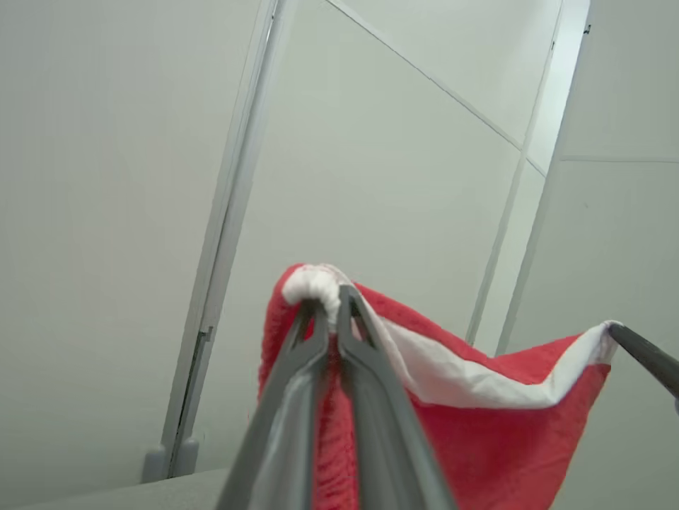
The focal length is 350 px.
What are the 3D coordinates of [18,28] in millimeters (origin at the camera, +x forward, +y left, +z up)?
(429, 424, 299)

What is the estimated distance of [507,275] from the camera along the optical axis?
119.0 cm

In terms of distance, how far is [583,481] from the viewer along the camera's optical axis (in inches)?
35.30

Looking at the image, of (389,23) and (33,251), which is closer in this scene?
(33,251)

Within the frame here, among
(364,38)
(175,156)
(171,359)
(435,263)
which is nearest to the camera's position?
(175,156)

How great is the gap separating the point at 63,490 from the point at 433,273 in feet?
3.285

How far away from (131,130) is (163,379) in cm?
46.0

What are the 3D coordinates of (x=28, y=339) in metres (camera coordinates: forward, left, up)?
(0.531, 0.483, -0.132)

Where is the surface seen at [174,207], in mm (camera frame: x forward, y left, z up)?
(622, 294, 85)

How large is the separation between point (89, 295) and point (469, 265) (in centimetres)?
108.2

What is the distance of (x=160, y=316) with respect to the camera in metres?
0.653

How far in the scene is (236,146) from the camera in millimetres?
657

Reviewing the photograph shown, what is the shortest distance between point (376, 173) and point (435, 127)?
245 mm

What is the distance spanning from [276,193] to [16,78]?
1.419 feet

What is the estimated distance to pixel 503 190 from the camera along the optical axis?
124.5 centimetres

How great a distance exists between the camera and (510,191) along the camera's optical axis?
49.36 inches

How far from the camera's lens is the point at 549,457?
0.210 meters

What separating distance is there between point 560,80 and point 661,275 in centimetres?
71.4

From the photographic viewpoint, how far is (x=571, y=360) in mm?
221

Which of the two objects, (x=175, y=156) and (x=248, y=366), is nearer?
(x=175, y=156)

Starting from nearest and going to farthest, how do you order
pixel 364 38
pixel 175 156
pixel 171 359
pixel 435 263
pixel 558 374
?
pixel 558 374 < pixel 175 156 < pixel 171 359 < pixel 364 38 < pixel 435 263

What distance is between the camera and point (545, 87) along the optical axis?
1152mm

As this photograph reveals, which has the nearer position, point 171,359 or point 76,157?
point 76,157
